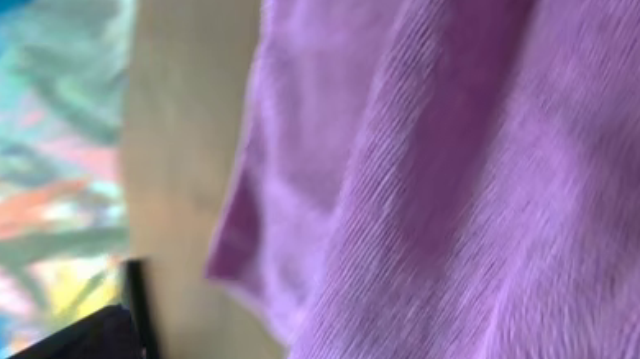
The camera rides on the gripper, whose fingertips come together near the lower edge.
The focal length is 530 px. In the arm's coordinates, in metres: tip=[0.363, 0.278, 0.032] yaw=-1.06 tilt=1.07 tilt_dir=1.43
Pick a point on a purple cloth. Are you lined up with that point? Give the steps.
Purple cloth: pixel (493, 143)
Spot straight below the gripper: (512, 327)
Gap right in the picture ≈ -0.012 m
Gap up in the picture ≈ 0.041 m
Picture right, in the arm's axes = (cos(yaw), sin(yaw)) = (cos(-1.06), sin(-1.06)) = (0.489, -0.872)
Picture up, in the arm's axes = (-sin(yaw), cos(yaw)) = (0.872, 0.489)
Move = gap right * picture right + gap up * picture up = -0.012 * (0.489, -0.872) + 0.041 * (0.872, 0.489) = (0.030, 0.031) m
New position = tip + move = (0.363, 0.278) + (0.030, 0.031) = (0.393, 0.309) m
Length of the move = sqrt(0.030^2 + 0.031^2) = 0.043 m
Lined up (within 0.02 m)? 0.043 >= 0.02, so no
